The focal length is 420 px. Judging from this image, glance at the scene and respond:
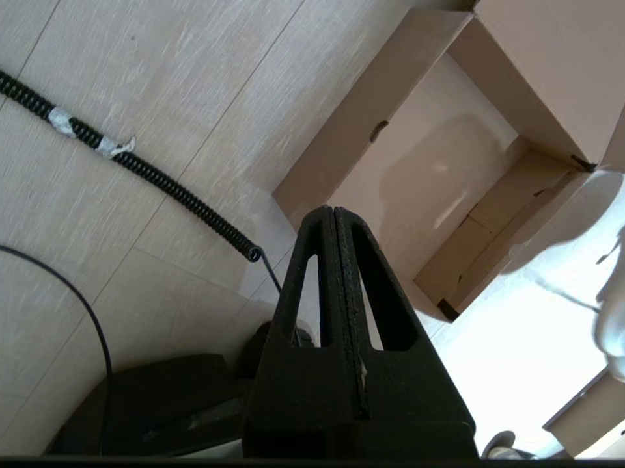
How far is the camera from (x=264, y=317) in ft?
2.342

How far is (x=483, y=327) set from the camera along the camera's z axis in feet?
3.082

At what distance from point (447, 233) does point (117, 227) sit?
534 mm

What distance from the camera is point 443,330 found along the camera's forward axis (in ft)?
2.945

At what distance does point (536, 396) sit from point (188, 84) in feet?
3.812

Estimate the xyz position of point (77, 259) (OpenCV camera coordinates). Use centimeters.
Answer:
(-32.3, 3.4, 56.5)

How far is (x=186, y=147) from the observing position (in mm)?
542

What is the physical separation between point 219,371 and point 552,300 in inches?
30.46

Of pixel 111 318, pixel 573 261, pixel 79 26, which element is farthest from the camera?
pixel 573 261

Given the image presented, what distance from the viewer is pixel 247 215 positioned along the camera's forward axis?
61.5cm

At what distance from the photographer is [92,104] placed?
484 millimetres

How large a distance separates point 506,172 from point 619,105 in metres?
0.175

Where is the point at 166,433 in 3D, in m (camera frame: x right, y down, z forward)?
(-0.168, 0.228, 0.473)

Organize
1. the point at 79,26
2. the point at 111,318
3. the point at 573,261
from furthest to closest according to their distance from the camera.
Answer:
the point at 573,261, the point at 111,318, the point at 79,26

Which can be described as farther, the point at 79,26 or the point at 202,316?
the point at 202,316

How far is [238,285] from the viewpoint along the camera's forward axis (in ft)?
2.192

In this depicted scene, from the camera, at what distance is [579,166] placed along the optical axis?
2.098 ft

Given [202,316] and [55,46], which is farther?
[202,316]

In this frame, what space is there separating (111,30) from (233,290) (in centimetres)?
39.1

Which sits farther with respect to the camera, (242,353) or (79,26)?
(242,353)

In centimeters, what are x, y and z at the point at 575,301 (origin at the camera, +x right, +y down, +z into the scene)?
(61.0, 15.9, 101.1)

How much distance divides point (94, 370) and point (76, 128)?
1.296ft

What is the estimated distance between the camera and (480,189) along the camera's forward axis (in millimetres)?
732
